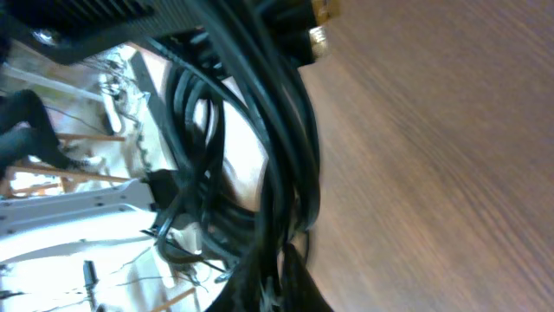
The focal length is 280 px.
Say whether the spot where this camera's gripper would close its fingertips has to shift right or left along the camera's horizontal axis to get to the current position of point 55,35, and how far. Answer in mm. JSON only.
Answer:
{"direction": "left", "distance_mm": 82}

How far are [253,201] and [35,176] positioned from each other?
2119mm

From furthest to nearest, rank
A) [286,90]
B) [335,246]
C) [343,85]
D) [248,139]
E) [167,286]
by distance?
[167,286]
[248,139]
[343,85]
[335,246]
[286,90]

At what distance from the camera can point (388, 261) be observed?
397mm

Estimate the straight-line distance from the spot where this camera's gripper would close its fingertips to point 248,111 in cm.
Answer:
5.1

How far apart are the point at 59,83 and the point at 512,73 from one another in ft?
8.95

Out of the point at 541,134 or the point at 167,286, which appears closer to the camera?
the point at 541,134

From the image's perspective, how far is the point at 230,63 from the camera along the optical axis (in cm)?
8.9

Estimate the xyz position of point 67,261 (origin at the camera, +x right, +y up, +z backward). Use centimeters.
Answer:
(-162.7, -83.3, -219.1)

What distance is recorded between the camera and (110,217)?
36.1cm

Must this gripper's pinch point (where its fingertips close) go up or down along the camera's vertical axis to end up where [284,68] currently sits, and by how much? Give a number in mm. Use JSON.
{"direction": "up", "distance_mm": 65}

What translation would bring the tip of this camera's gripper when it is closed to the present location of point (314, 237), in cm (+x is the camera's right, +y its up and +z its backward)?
(6.5, -9.9, -36.1)

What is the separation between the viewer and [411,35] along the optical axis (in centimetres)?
42.4

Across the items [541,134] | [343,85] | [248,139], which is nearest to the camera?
[541,134]

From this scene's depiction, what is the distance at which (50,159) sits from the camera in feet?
5.18

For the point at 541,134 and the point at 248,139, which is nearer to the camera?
the point at 541,134

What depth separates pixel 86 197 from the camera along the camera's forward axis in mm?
359

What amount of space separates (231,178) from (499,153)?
426mm

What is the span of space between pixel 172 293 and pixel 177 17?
1894 millimetres

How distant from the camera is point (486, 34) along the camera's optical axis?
1.229ft

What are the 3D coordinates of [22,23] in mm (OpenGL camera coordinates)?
(-87, 45, -96)

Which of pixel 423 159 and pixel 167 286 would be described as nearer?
pixel 423 159

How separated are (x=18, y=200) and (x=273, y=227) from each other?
0.37 metres

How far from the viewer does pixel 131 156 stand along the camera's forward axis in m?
2.08

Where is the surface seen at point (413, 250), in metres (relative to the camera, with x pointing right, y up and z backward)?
(0.191, -0.131, -0.383)

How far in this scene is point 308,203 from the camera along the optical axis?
106 millimetres

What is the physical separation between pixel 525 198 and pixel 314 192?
0.36 m
